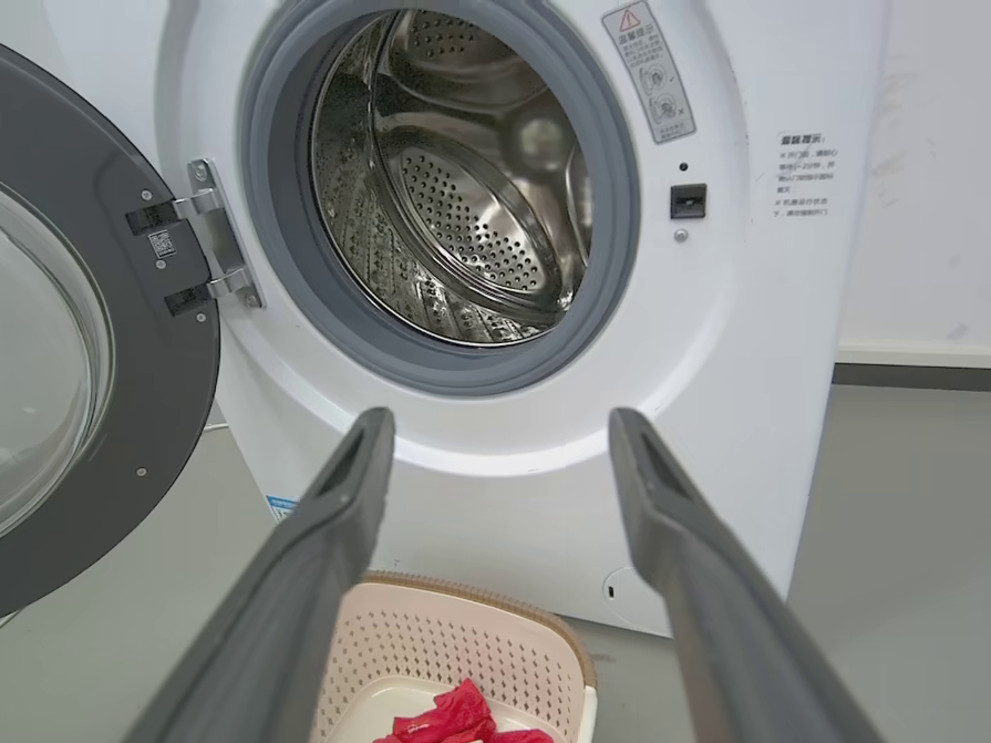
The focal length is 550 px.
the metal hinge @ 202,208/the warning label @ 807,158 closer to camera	warning label
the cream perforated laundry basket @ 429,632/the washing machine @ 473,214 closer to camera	cream perforated laundry basket
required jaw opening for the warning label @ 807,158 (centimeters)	3
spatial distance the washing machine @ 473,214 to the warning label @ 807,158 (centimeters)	57
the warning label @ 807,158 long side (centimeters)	5
